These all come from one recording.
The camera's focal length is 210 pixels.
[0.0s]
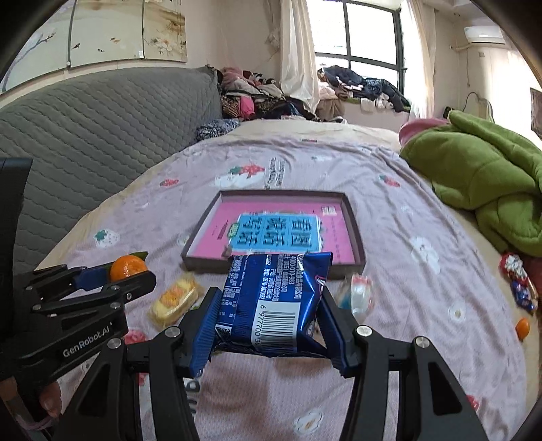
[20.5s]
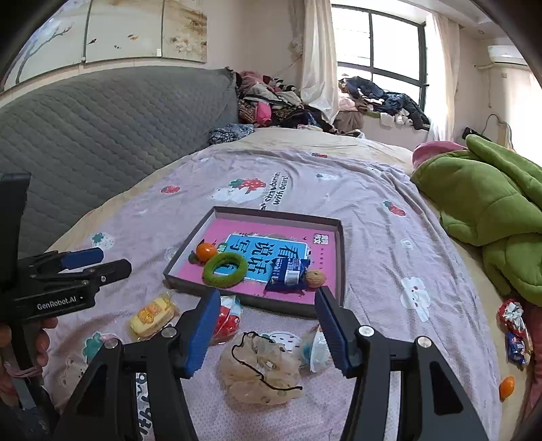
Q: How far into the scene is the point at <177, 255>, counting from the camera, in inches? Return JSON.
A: {"answer_in": 14.6}
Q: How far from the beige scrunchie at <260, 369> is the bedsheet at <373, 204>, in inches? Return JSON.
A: {"answer_in": 20.5}
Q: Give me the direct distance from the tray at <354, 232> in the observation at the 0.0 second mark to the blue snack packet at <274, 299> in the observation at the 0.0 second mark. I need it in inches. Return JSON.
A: {"answer_in": 12.2}
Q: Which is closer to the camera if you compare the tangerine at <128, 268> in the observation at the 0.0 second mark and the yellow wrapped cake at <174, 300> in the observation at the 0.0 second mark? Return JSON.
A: {"answer": "tangerine"}
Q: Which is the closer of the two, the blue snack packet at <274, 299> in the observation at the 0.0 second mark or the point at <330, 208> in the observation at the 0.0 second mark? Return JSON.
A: {"answer": "blue snack packet at <274, 299> in the observation at the 0.0 second mark"}
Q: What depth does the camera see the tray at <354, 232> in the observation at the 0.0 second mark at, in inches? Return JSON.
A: {"answer_in": 14.4}
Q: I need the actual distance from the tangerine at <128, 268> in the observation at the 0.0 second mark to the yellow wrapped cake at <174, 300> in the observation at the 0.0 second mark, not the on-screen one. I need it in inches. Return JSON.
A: {"answer_in": 5.2}
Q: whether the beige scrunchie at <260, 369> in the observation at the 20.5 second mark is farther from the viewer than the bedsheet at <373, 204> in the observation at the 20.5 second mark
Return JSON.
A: {"answer": false}
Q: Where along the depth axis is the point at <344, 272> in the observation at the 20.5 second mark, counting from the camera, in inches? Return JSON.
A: {"answer_in": 12.8}
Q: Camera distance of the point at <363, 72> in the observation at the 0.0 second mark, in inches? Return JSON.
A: {"answer_in": 86.6}
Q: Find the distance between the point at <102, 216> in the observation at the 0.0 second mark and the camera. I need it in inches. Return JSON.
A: {"answer_in": 19.3}
